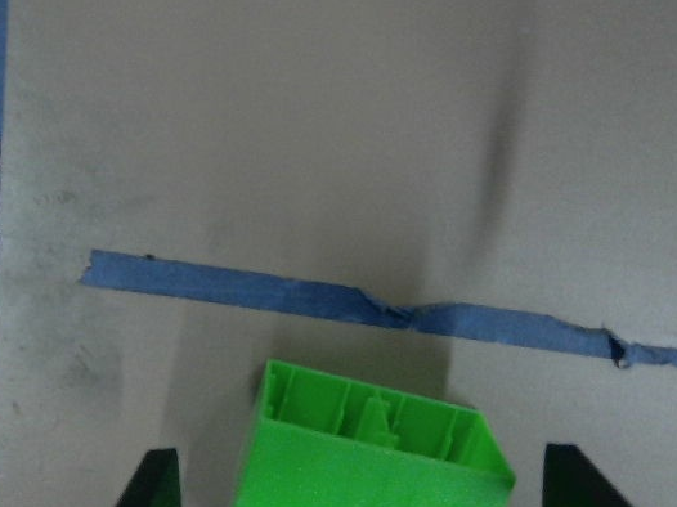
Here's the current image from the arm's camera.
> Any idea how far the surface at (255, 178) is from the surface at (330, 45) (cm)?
3.8 cm
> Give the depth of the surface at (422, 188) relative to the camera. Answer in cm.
15.7 cm
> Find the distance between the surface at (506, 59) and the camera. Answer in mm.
150 mm
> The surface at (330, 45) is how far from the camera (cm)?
14.7 cm
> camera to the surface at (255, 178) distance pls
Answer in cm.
15.4 cm
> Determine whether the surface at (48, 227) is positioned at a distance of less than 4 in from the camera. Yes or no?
no
